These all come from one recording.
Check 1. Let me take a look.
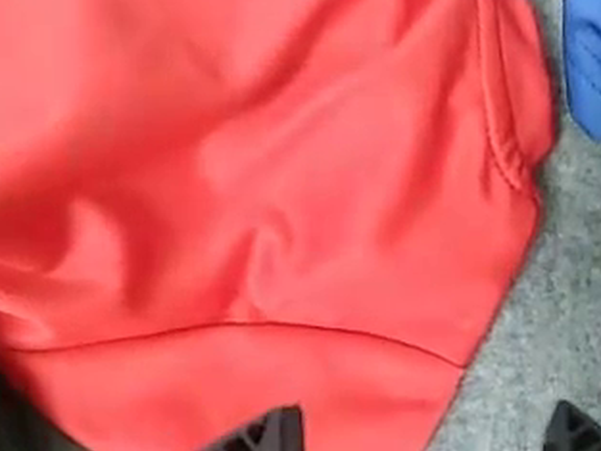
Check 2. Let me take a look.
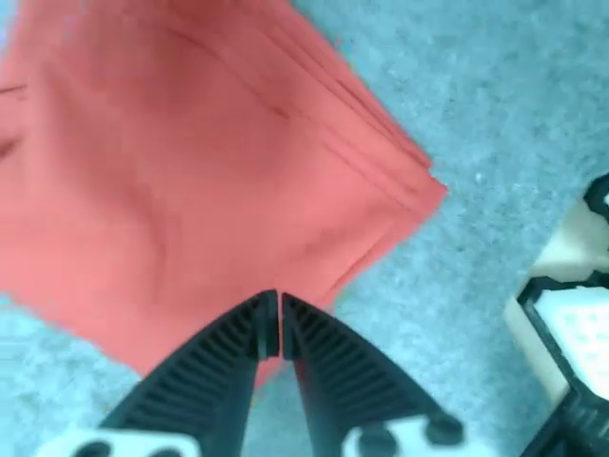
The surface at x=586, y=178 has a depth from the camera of 17 centimeters.
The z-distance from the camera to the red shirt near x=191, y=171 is 17 centimeters.
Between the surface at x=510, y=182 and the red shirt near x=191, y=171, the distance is 13 centimeters.
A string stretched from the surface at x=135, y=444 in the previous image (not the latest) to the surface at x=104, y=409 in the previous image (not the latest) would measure 1 centimeter.
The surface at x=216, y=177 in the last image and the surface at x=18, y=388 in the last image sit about 16 centimeters from each other.
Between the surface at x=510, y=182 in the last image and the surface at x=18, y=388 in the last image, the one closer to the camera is the surface at x=510, y=182 in the last image.
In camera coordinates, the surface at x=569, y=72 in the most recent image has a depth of 15 centimeters.
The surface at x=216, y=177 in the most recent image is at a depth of 18 centimeters.
